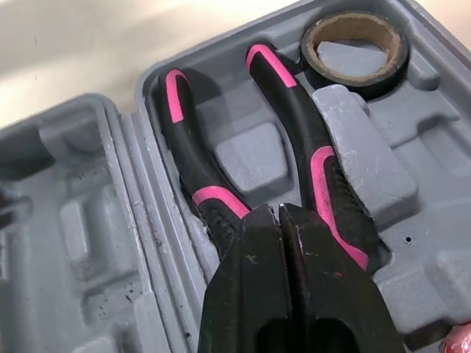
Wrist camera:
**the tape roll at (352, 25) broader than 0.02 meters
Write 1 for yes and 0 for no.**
1

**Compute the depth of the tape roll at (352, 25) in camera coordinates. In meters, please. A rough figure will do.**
About 0.15 meters.

